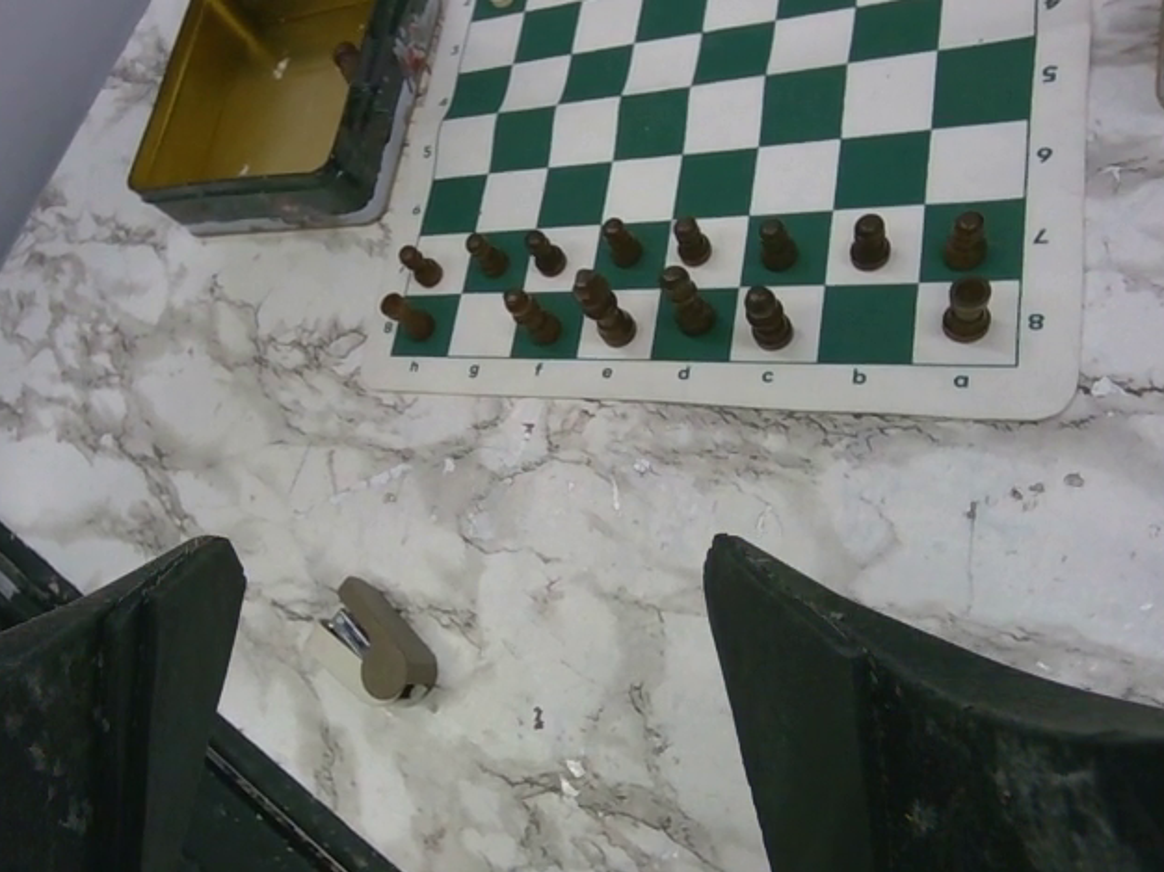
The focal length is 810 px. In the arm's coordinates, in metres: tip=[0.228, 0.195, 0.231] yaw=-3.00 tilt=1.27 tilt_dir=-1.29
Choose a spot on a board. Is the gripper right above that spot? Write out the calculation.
Board: at (731, 112)
Spot straight below the gripper: (713, 666)
Gap right in the picture ≈ 0.039 m
Gap up in the picture ≈ 0.262 m
Picture right, in the arm's axes = (cos(yaw), sin(yaw)) = (cos(-3.00), sin(-3.00)) = (-0.990, -0.141)
Picture up, in the arm's axes = (-sin(yaw), cos(yaw)) = (0.141, -0.990)
Move = gap right × picture right + gap up × picture up = 0.039 × (-0.990, -0.141) + 0.262 × (0.141, -0.990) = (-0.002, -0.265) m
New position = tip + move = (0.228, 0.195) + (-0.002, -0.265) = (0.226, -0.070) m
Distance to move = √((-0.002)² + (-0.265)²) = 0.265 m
Lined up (within 0.02 m)? 0.265 ≥ 0.02, so no
